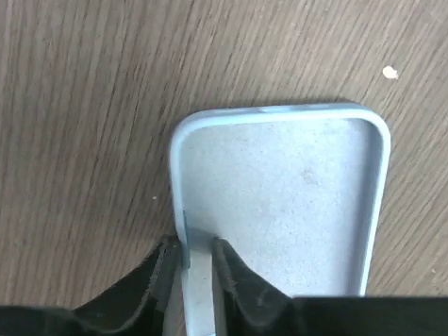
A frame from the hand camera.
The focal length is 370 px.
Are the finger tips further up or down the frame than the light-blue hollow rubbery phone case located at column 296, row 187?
In the frame, the finger tips appear further down.
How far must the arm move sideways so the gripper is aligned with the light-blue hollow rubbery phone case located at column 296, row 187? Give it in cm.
Probably 3.9cm to the right.
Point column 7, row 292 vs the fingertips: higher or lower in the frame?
In the frame, point column 7, row 292 appears lower than the fingertips.
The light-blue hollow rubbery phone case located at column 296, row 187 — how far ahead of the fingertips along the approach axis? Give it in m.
The light-blue hollow rubbery phone case located at column 296, row 187 is 0.012m ahead.
